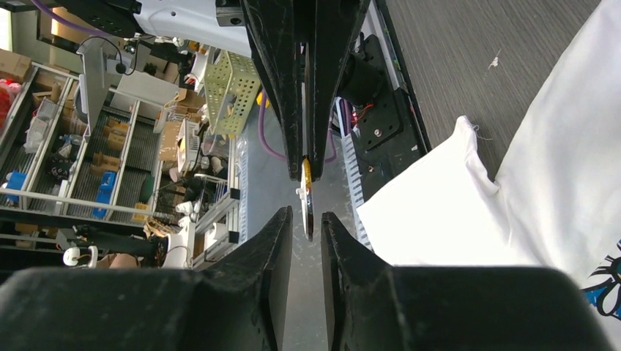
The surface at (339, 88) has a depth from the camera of 45.1 cm.
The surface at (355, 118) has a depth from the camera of 50.5 cm.
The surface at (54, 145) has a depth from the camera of 320.6 cm.
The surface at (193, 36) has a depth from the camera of 38.3 cm.
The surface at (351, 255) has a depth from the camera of 8.6 cm.
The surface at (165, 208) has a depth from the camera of 322.4 cm.
